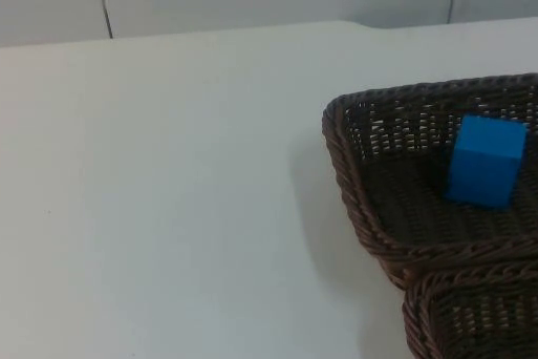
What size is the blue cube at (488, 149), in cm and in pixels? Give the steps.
Real size ≈ 6.8 cm
Endpoints: (479, 204), (494, 119)
Apparent size = √((494 - 479)² + (204 - 119)²) = 86 px
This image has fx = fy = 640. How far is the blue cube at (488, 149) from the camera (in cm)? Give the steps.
Distance = focal length × real size / apparent size = 640 × 6.8 / 86 = 50.6 cm
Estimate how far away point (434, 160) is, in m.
0.566
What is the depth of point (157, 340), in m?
0.470
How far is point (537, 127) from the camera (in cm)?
56.8
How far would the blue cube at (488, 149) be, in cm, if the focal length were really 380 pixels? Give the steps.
Distance = focal length × real size / apparent size = 380 × 6.8 / 86 = 30.0 cm
